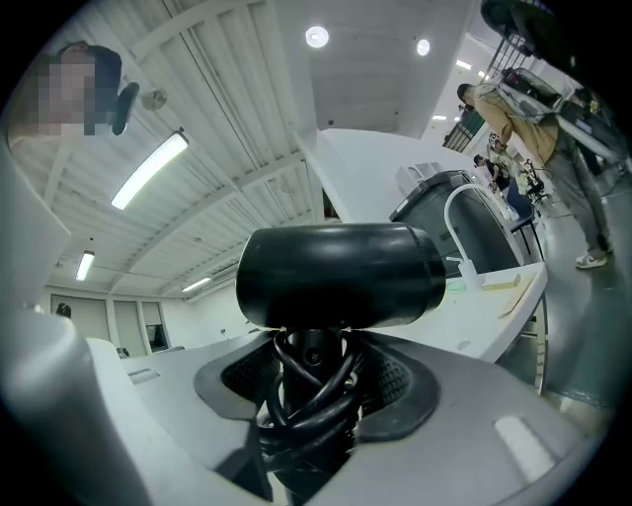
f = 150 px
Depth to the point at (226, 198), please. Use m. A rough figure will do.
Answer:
1.9
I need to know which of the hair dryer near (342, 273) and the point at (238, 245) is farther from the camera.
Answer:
point at (238, 245)
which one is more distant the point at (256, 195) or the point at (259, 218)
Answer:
point at (259, 218)
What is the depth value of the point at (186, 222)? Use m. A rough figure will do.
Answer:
1.9
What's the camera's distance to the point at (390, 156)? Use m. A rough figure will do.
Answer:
2.4
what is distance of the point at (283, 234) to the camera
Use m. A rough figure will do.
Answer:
0.1
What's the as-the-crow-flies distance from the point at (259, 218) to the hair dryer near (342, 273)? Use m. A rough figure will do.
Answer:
3.3
